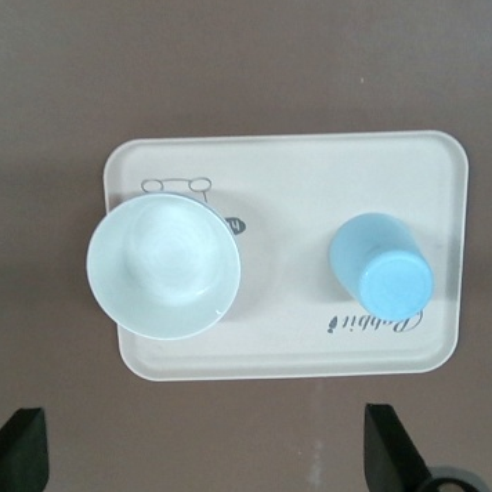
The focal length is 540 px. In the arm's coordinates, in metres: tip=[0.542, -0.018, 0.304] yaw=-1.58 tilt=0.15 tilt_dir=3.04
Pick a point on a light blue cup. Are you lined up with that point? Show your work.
Light blue cup: at (377, 263)
Going straight down, the gripper lands at: (234, 202)
Offset right in the picture: about 0.105 m
Offset up in the picture: about -0.028 m
Picture right, in the arm's axes = (cos(yaw), sin(yaw)) = (cos(-1.58), sin(-1.58)) = (-0.009, -1.000)
Picture up, in the arm's axes = (-sin(yaw), cos(yaw)) = (1.000, -0.009)
Move = offset right * picture right + offset up * picture up = 0.105 * (-0.009, -1.000) + (-0.028) * (1.000, -0.009) = (-0.029, -0.105) m
New position = tip + move = (0.542, -0.018) + (-0.029, -0.105) = (0.513, -0.123) m
Distance to move = sqrt((-0.029)^2 + (-0.105)^2) = 0.109 m
Lined up (within 0.02 m)? 0.109 >= 0.02, so no
